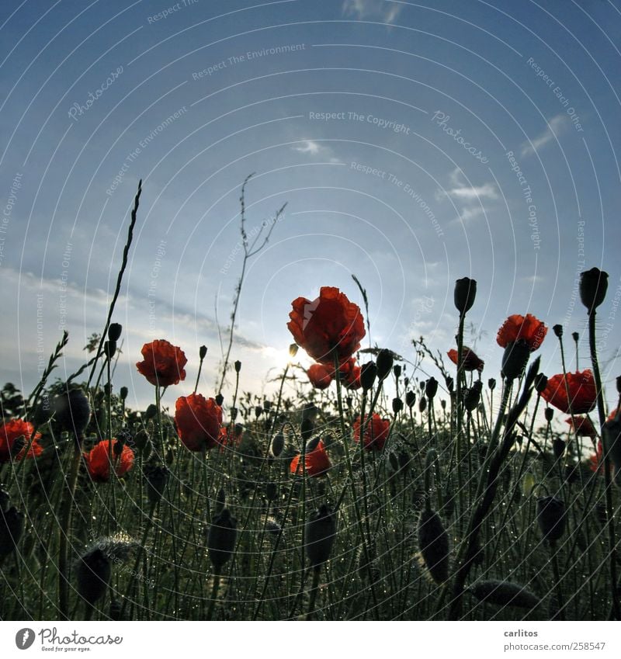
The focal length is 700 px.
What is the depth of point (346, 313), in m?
0.55
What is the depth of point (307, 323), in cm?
54.8
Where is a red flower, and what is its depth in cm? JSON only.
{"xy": [327, 325], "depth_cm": 54.5}
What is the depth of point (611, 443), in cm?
43.2
